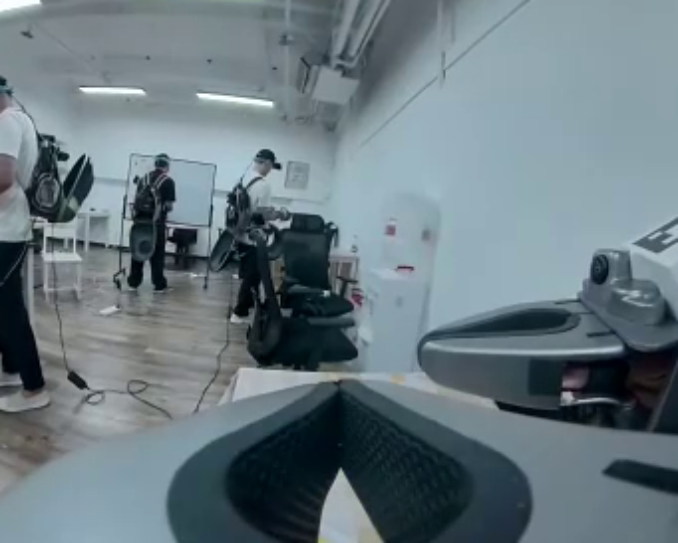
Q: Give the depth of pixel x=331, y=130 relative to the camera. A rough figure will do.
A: Roughly 473 centimetres
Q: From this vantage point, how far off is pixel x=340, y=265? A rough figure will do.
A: Roughly 314 centimetres
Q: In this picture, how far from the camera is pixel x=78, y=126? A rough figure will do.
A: Roughly 382 centimetres
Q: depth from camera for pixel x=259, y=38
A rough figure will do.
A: Roughly 307 centimetres
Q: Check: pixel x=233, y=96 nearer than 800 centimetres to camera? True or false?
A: True
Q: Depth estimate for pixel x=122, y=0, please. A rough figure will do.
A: Roughly 214 centimetres
